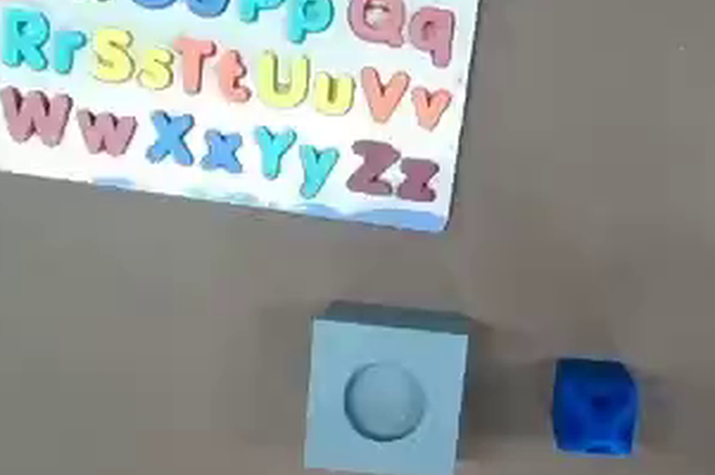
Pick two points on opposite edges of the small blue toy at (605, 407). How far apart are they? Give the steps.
Physical size: about 5.1 cm
Endpoints: (552, 407), (637, 407)
Size in the image = 637 - 552 = 85 px
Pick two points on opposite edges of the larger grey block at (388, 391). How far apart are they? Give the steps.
Physical size: about 8.9 cm
Endpoints: (309, 385), (461, 397)
Size in the image = sqrt((461 - 309)^2 + (397 - 385)^2) = 152 px
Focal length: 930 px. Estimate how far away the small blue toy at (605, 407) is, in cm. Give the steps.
Distance from the camera = focal length * physical size / size in the image = 930 * 5.1 / 85 = 55.8 cm
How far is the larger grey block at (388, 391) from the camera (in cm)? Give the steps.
Distance from the camera = focal length * physical size / size in the image = 930 * 8.9 / 152 = 54.5 cm
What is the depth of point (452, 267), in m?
0.605
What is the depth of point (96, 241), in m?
0.598
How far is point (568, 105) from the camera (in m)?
0.584
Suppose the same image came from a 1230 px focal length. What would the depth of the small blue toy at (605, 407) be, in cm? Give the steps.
Distance from the camera = focal length * physical size / size in the image = 1230 * 5.1 / 85 = 73.8 cm
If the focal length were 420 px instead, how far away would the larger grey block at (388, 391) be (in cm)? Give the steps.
Distance from the camera = focal length * physical size / size in the image = 420 * 8.9 / 152 = 24.6 cm
